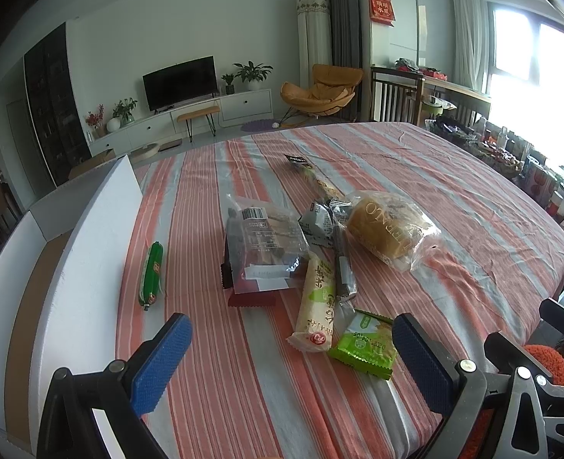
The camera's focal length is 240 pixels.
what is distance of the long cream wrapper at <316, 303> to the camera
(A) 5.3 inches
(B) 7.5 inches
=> B
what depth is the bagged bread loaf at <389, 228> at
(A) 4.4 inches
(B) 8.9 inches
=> B
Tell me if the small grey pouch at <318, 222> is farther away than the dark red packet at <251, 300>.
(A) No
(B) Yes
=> B
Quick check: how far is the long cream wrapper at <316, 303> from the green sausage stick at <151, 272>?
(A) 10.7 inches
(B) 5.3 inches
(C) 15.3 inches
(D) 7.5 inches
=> D
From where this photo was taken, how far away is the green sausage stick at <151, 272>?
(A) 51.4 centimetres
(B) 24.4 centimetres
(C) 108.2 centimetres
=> B
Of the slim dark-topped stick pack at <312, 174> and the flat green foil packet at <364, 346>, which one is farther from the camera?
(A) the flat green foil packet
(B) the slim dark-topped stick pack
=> B
